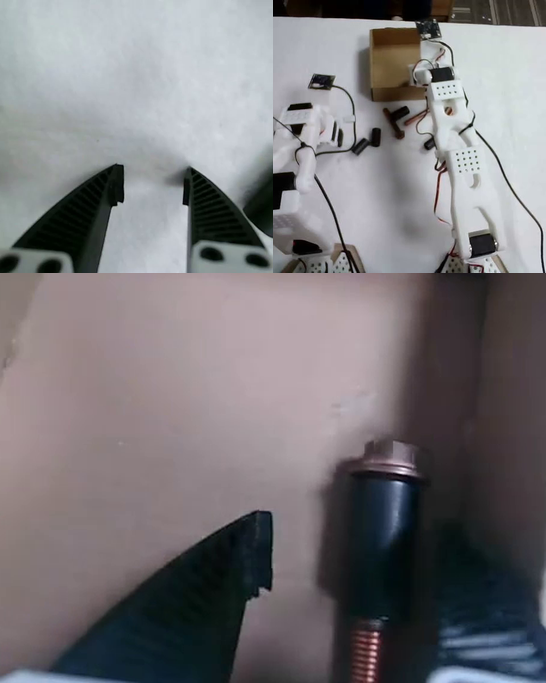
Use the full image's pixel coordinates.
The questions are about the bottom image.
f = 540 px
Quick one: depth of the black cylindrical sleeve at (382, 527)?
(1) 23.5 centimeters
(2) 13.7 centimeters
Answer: 2
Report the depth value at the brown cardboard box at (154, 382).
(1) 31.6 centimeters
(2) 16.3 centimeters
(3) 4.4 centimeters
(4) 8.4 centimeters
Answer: 2
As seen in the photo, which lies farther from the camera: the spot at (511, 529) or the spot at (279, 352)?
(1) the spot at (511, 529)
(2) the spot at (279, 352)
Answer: 2
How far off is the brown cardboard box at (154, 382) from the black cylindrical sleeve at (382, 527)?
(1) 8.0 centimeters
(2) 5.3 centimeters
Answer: 1
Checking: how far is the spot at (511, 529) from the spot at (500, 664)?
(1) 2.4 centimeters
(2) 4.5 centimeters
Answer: 2
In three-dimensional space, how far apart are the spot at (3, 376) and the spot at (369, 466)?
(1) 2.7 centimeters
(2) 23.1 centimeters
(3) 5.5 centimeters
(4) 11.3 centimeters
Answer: 4
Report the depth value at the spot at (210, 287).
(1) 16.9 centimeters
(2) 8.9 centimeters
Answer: 1
